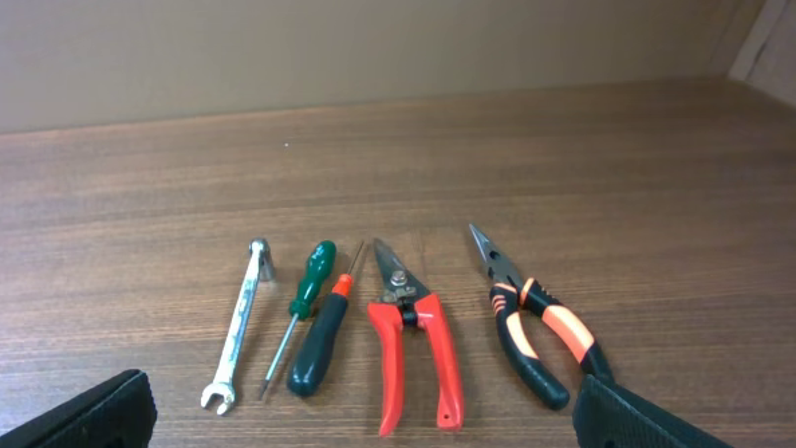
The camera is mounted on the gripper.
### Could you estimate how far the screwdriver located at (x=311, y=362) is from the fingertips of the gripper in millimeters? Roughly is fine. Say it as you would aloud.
one hundred seventy-seven millimetres

